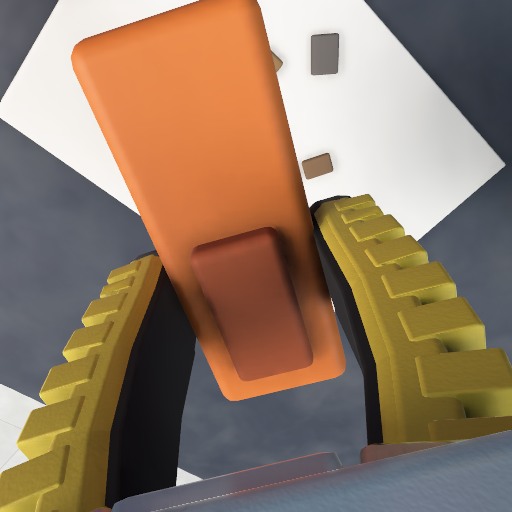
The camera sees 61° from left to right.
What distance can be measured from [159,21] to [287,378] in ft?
0.363

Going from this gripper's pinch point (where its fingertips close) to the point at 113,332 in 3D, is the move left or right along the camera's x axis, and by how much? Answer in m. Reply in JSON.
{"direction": "left", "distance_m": 0.033}

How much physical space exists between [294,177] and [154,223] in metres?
0.039

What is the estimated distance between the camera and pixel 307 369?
0.146 m

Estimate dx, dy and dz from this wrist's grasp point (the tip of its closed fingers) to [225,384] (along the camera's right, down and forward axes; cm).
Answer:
(-0.8, 3.8, 0.8)

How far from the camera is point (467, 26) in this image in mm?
188

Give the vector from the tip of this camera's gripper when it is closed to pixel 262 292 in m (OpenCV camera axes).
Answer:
(0.004, 0.005, -0.018)

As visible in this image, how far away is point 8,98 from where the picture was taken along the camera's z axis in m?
0.193

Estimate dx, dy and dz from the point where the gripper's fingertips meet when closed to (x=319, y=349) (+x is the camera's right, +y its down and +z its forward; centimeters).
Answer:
(2.2, 2.5, 0.1)

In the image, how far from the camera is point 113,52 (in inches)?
3.77

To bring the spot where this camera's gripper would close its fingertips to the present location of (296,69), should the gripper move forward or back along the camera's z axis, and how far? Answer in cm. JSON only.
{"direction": "forward", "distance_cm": 5.1}

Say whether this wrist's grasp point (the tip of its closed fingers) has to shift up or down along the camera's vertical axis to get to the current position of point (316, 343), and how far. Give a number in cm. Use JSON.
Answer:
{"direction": "down", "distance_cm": 2.3}

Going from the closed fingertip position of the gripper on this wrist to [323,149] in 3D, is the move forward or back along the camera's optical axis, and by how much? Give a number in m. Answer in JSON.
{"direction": "forward", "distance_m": 0.070}

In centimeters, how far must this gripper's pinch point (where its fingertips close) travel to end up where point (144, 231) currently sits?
10.8

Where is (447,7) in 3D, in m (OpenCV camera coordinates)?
(0.080, -0.104, 0.184)

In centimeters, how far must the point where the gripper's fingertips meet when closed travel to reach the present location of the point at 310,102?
9.8

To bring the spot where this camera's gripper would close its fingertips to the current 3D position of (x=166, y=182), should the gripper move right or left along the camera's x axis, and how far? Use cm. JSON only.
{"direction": "left", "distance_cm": 2.1}

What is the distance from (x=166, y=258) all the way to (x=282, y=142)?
4.5 centimetres

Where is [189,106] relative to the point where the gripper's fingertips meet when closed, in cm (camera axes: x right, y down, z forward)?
(-1.4, -4.0, -3.8)

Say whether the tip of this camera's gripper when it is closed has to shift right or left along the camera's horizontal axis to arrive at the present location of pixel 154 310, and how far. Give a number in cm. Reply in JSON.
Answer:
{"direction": "left", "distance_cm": 2.5}
